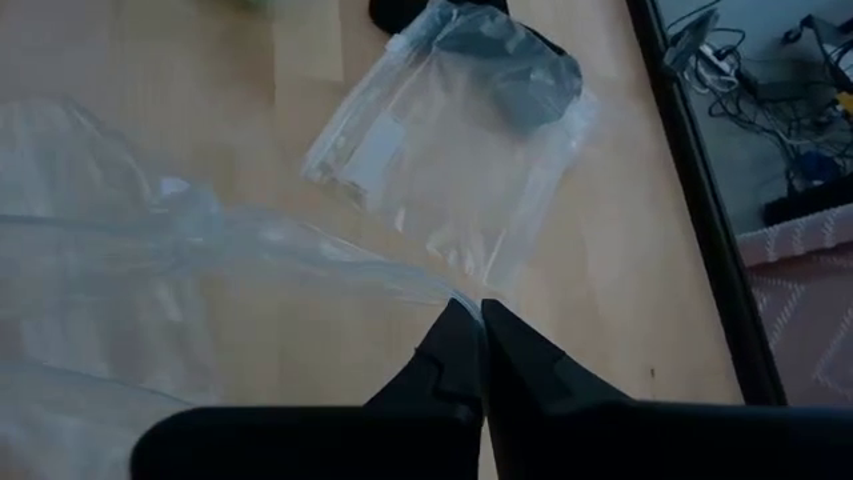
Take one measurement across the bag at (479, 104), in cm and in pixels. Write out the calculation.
Actual span ≈ 16.0 cm
Edge pixels: (403, 232), (525, 28)
Apparent span = √((525 - 403)² + (232 - 28)²) = 238 px
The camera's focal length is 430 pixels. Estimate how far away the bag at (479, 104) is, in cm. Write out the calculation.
Distance from the camera = focal length × actual span / apparent span = 430 × 16.0 / 238 = 28.9 cm
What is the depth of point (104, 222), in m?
0.20
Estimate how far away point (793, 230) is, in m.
0.80
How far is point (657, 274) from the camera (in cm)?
34.0
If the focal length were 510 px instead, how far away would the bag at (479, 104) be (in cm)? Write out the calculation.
Distance from the camera = focal length × actual span / apparent span = 510 × 16.0 / 238 = 34.3 cm
